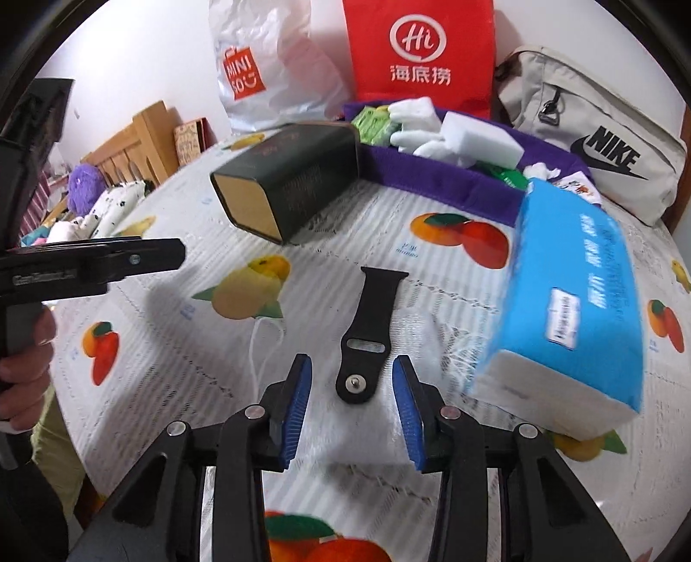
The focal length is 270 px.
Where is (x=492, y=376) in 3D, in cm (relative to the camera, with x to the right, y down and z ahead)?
(6.1, 3.6, 9.9)

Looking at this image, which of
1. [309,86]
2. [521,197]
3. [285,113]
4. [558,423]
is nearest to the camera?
[558,423]

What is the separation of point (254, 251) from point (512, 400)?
0.208m

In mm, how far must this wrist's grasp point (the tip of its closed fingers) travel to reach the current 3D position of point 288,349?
44

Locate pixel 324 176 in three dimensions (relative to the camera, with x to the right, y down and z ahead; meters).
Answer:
(-0.022, -0.099, 0.209)

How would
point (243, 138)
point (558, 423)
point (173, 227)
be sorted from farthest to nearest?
point (243, 138) → point (173, 227) → point (558, 423)

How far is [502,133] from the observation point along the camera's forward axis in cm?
21.8

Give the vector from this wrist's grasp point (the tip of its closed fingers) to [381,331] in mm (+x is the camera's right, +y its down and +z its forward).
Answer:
(17, -15, 24)

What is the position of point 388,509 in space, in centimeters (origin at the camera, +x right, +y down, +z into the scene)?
(1.8, 10.1, 9.4)

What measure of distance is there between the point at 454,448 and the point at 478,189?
0.204m

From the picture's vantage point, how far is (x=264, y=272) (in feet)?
0.635

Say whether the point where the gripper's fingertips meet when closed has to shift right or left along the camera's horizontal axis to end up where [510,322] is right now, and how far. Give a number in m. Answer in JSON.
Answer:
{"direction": "right", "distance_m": 0.061}

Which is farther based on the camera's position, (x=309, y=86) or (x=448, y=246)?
(x=309, y=86)

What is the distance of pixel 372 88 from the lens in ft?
1.144

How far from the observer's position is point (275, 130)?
0.405 meters

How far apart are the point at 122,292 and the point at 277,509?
249mm

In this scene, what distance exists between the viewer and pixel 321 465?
11.0cm

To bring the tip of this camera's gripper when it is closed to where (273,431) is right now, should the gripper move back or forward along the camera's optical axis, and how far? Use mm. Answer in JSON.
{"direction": "back", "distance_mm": 60}

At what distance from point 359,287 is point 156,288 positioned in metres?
0.183

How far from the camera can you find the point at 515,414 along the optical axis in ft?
0.360

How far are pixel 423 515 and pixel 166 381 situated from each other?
0.174 m

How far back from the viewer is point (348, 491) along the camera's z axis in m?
0.101

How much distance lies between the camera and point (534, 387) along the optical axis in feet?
0.282

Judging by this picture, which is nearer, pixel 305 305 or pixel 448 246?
pixel 305 305

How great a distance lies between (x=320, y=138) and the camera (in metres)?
0.195

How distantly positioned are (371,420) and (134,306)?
0.225 meters

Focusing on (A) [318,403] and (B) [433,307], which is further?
(B) [433,307]
